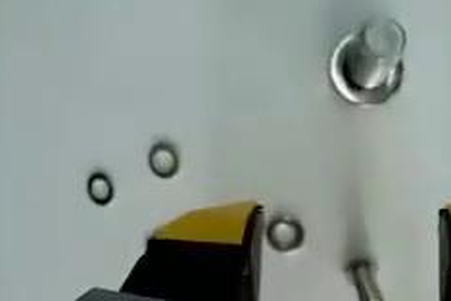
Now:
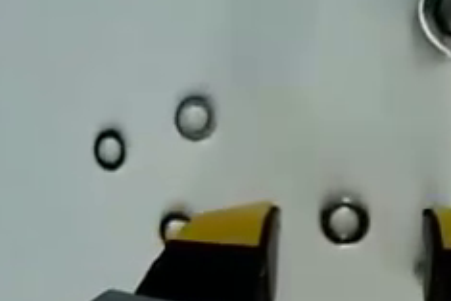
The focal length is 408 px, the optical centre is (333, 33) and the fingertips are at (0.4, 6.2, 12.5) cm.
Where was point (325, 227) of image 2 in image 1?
[270, 238]
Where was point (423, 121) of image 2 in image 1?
[342, 156]
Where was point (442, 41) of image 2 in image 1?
[352, 93]
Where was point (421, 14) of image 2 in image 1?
[333, 72]
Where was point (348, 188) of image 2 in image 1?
[288, 210]
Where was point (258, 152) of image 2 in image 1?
[217, 183]
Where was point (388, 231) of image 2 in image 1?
[321, 244]
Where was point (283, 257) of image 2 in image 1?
[263, 258]
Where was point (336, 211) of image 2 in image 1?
[278, 226]
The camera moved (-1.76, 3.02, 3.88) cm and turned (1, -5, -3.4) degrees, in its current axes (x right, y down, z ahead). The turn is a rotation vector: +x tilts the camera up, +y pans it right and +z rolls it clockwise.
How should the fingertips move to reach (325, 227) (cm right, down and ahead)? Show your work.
Match in image 1: (270, 238)
Lens distortion: too large to triangulate
Depth by eye ≈ 14.5 cm
Right of the camera ≈ -0.3 cm
Down from the camera ≈ 7.5 cm
Offset = (right, down, depth) - fingertips = (-0.3, 7.5, 14.5) - (0.4, 6.2, 12.5) = (-0.7, 1.3, 2.0) cm
Between the fingers? no
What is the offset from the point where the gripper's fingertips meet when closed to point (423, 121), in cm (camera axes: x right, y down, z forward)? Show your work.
Match in image 1: (342, 156)
Lens distortion: small
Corrected for the turn = (342, 156) rotated by (-1, 5, 3.4) degrees = (370, 166)
Disparity in x = 370 - 423 = -53 px
Pixels from centre = 370 - 333 = 37 px
Depth = (focal length · move right - pixels from centre · move ahead) / disparity = (408 · (-1.76) - 37 · 3.88) / (-53) = (-718.08 - 143.56) / (-53) = -861.64 / (-53) = 16.3 cm
Right of the camera ≈ 3.7 cm
Down from the camera ≈ 3.7 cm
Offset = (right, down, depth) - fingertips = (3.7, 3.7, 16.3) - (0.4, 6.2, 12.5) = (3.3, -2.5, 3.8) cm
Between the fingers? no
